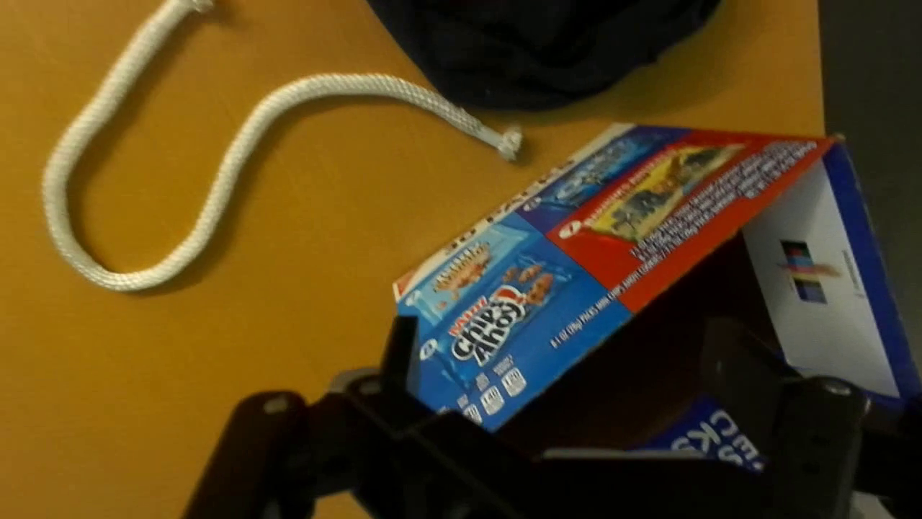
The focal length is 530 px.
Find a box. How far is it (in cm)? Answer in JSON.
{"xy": [533, 287], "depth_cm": 30.6}
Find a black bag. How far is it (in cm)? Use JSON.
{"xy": [526, 55], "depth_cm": 38.4}
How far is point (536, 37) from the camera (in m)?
0.38
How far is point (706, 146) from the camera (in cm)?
31.2
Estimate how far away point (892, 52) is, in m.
1.45
